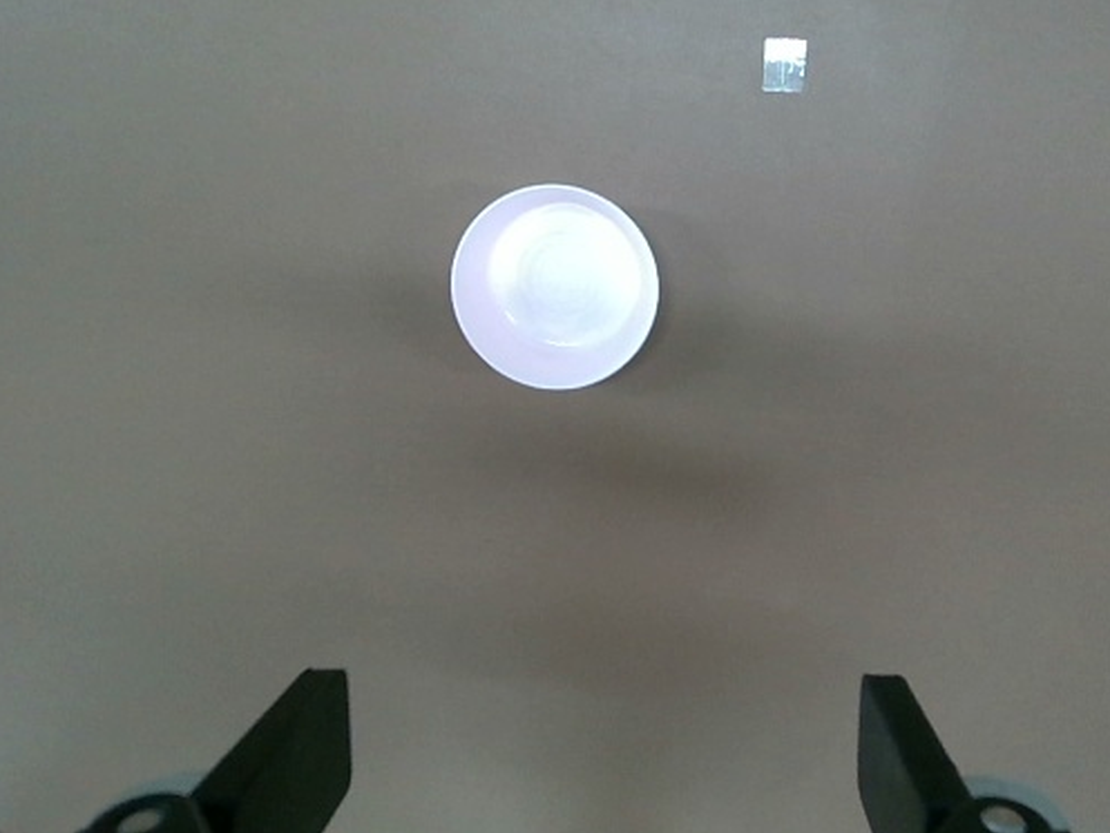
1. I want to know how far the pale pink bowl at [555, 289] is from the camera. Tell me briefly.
The range from the camera to the pale pink bowl at [555, 289] is 54.0 cm.
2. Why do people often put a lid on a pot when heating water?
A lid traps heat and steam, so the water boils sooner.
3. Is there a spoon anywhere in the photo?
No, there isn't.
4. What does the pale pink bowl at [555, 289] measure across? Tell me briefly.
Measured across, the pale pink bowl at [555, 289] comes to 12.7 cm.
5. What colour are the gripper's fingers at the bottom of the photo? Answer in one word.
Black
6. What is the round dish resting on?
A plain, flat surface.
